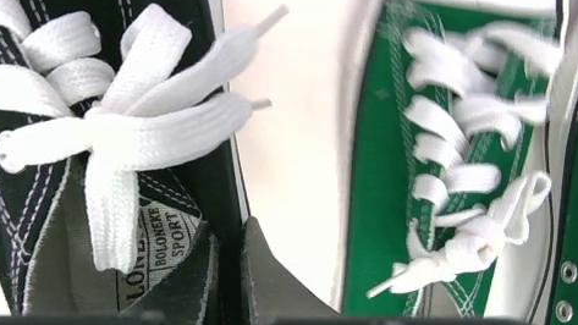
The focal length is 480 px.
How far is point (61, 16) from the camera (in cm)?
12.9
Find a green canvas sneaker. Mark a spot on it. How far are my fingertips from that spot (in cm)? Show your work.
Where the fingertips would meet: pixel (231, 228), depth ~ 14.9 cm
Green canvas sneaker: pixel (457, 53), depth ~ 19.7 cm
Forward = object depth - fingertip depth = 19.7 - 14.9 = 4.8 cm
Right of the fingertips ~ 9.3 cm
Down from the fingertips ~ -6.6 cm
Distance = sqrt(forward**2 + right**2 + down**2) = sqrt(4.8**2 + 9.3**2 + (-6.6)**2) = 12.4 cm
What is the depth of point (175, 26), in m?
0.12
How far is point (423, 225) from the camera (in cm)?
18.6
